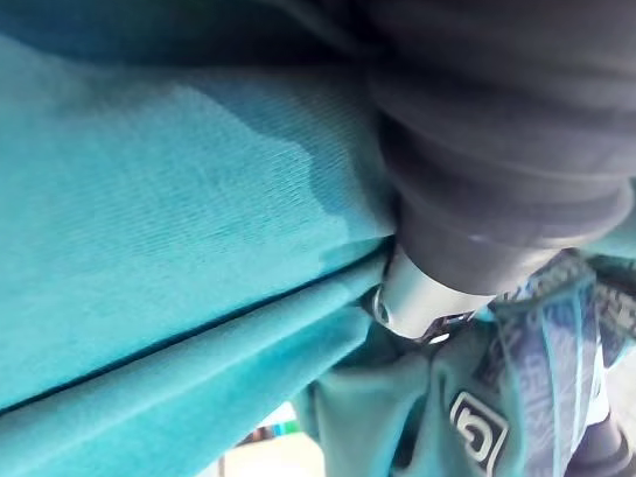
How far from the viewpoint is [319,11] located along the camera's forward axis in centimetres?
6.3

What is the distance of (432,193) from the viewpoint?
0.204 ft

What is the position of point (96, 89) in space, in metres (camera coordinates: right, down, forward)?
(-0.032, -0.022, 0.052)

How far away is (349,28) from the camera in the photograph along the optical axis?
0.216ft

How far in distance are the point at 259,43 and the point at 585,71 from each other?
52 millimetres

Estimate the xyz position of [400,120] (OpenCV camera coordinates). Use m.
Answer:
(0.015, -0.021, 0.062)

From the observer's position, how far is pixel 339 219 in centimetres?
6.8

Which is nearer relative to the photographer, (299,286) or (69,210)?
(69,210)

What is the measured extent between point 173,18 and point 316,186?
0.118 feet

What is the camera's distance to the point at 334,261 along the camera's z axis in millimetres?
75

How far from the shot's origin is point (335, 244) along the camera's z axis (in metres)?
0.071

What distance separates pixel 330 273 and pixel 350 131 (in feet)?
0.100

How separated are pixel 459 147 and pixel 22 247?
0.065 metres

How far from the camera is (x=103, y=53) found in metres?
0.058

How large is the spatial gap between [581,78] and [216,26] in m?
0.057

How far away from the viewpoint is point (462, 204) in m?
0.060

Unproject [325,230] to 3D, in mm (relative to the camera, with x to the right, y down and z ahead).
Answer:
(1, -2, 67)

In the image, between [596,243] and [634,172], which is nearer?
[634,172]

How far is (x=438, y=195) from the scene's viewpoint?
62 mm
